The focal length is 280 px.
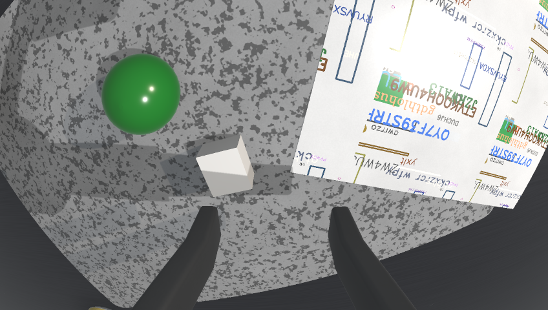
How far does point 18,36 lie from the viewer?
0.393 ft

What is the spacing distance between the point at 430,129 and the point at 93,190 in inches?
9.20

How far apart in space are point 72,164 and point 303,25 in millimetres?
179

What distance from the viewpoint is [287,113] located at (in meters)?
0.148

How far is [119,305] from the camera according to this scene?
0.823 feet

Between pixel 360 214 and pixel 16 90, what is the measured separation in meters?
0.265

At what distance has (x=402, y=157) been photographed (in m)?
0.160

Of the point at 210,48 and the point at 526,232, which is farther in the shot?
the point at 526,232

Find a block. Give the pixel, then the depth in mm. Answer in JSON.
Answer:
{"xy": [226, 166], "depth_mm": 145}

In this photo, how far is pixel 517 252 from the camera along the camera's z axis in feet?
0.713

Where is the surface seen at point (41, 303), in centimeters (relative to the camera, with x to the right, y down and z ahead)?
(-37.5, 24.0, 29.1)

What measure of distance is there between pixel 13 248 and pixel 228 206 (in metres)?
0.313

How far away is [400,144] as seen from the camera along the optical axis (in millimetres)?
156

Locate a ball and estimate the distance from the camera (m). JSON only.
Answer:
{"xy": [140, 93], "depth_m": 0.105}

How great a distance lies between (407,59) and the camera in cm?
13.2

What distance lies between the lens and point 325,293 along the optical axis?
227 millimetres

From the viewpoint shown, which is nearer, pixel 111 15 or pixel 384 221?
pixel 111 15

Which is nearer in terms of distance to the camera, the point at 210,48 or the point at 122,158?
the point at 210,48

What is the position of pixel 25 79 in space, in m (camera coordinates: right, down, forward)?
(-0.172, -0.053, 0.134)
